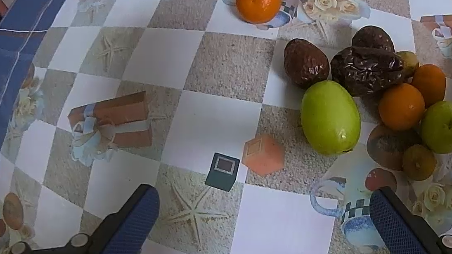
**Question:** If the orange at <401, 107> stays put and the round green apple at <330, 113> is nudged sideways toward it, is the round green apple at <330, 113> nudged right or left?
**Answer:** Right

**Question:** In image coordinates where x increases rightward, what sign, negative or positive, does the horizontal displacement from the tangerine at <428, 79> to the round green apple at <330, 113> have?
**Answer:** Negative

